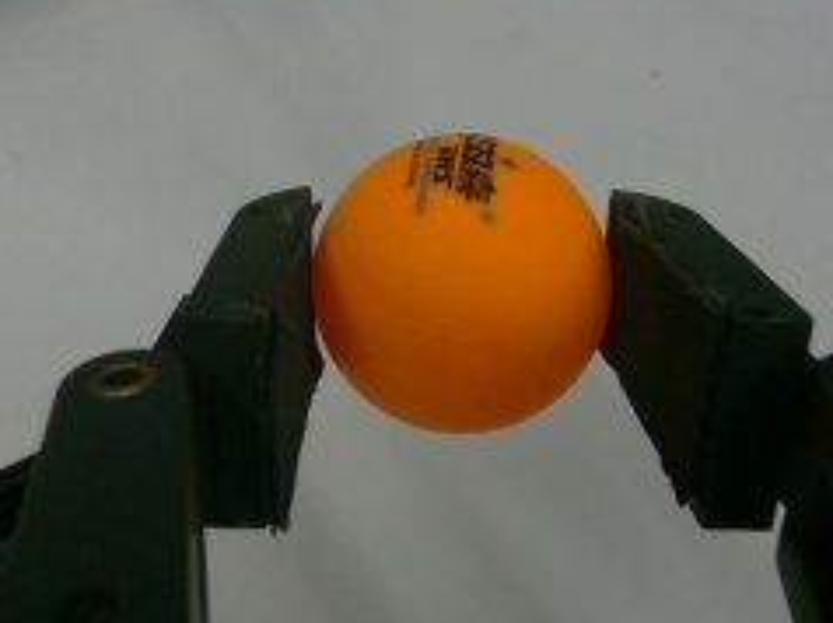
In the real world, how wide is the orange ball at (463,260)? 3.3 cm
